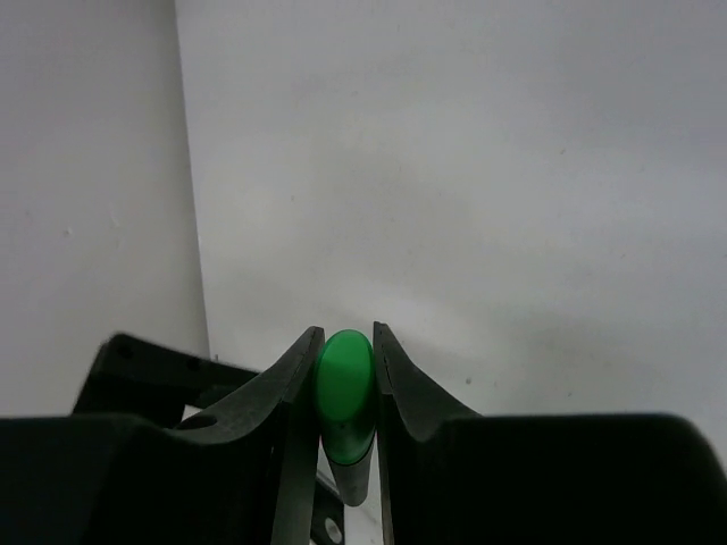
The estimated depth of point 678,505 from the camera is 0.029m.
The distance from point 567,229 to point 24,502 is 0.274m.
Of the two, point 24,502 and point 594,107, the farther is point 594,107.
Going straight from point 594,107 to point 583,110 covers 0.006m.
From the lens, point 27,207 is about 0.607m away.
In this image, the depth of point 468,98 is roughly 0.295m.
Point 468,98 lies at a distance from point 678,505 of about 0.301m.
